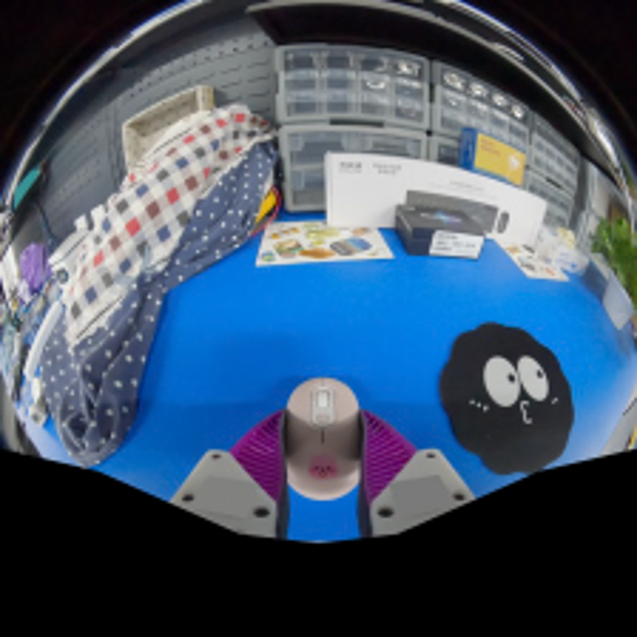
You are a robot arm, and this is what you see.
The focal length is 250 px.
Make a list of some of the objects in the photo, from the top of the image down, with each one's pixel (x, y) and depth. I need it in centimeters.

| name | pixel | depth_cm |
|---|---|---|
| clear plastic drawer cabinet | [302, 146] | 38.5 |
| yellow blue box | [479, 152] | 30.4 |
| white product box | [362, 189] | 38.8 |
| checkered cloth | [140, 228] | 25.5 |
| small black box | [425, 231] | 34.8 |
| sticker sheet | [285, 243] | 41.0 |

